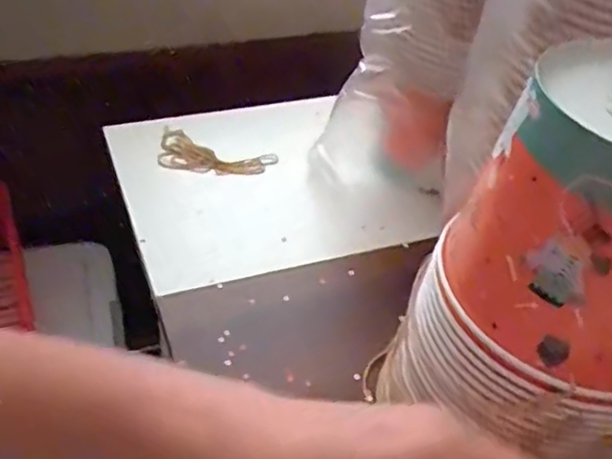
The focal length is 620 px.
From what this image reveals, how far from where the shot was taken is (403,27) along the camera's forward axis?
585mm

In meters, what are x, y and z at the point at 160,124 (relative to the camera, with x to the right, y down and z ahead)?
(-0.171, -0.124, 0.723)

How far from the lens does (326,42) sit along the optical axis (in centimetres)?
78.1

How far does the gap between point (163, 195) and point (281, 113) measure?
20.7 centimetres

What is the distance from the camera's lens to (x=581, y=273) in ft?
1.019

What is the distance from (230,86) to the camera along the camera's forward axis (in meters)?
0.788

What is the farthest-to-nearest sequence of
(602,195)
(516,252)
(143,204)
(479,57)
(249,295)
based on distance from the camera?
(143,204)
(249,295)
(479,57)
(516,252)
(602,195)

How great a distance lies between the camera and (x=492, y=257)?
0.350 meters

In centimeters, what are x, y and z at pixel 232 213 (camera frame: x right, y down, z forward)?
(-8.3, -1.8, 69.8)

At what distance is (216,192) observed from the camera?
689mm

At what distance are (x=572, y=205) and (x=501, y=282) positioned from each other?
0.063 metres

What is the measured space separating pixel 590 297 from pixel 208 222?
454 mm

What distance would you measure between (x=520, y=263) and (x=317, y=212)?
1.194ft

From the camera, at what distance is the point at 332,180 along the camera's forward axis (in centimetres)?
69.7

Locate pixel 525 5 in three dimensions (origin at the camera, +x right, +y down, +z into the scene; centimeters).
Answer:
(15.9, -16.3, 46.3)

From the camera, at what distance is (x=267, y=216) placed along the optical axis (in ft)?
2.242

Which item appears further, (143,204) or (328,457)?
(143,204)

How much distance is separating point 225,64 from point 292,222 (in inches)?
8.28

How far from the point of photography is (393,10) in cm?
58.3

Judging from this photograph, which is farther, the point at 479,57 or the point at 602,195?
the point at 479,57

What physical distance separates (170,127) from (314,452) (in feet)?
1.902

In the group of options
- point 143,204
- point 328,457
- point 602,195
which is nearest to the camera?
point 328,457

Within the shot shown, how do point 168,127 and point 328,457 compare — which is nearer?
point 328,457
